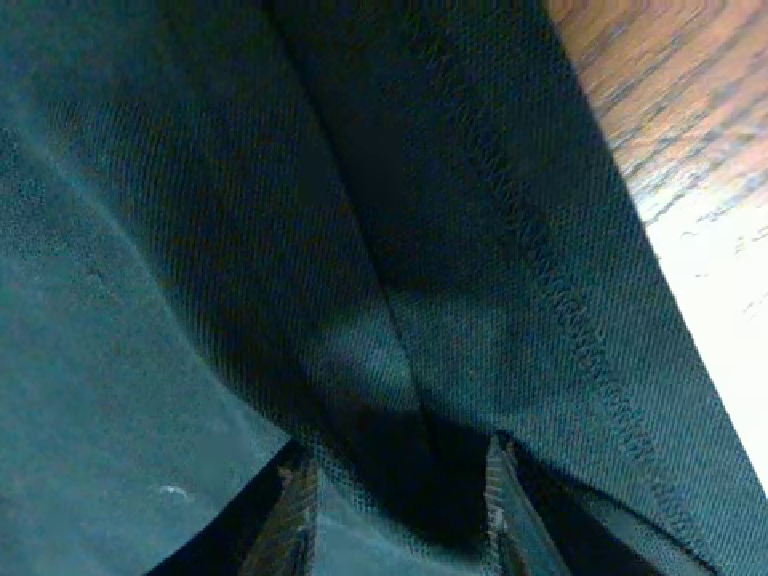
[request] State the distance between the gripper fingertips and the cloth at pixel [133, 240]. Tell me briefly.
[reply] Around 0.067 m to the cloth at pixel [133, 240].
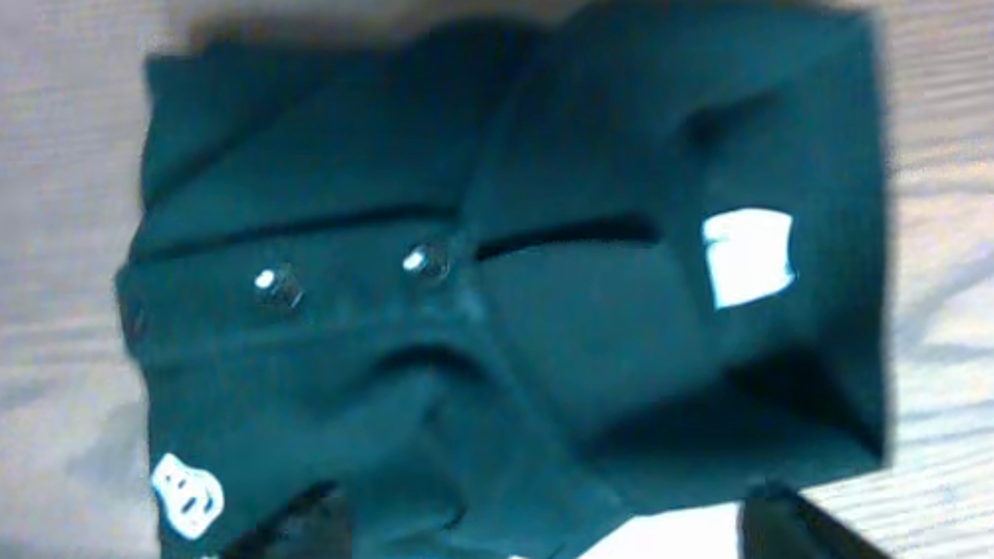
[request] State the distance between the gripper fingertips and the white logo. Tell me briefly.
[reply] Around 0.145 m to the white logo.
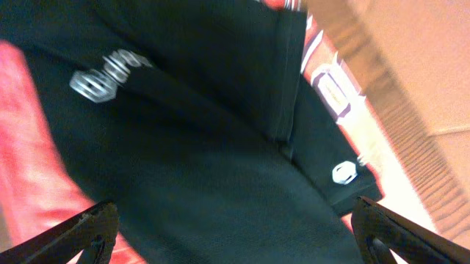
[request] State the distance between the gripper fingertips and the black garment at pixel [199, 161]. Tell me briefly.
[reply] Around 0.078 m to the black garment at pixel [199, 161].
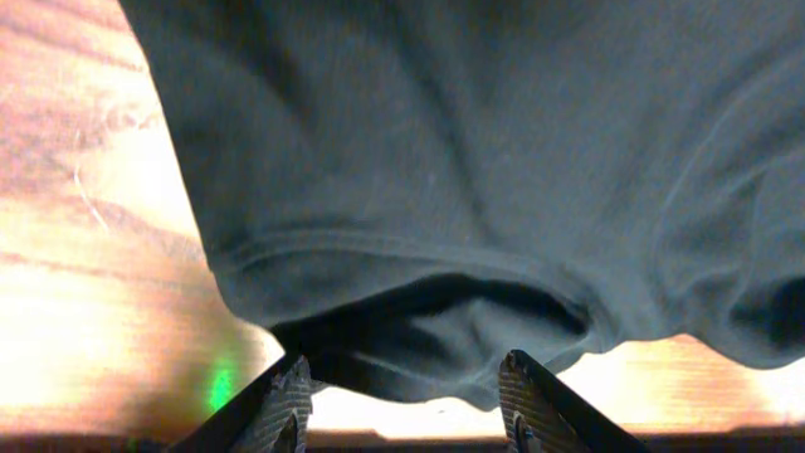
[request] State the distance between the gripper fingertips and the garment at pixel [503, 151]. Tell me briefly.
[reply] Around 0.085 m to the garment at pixel [503, 151].
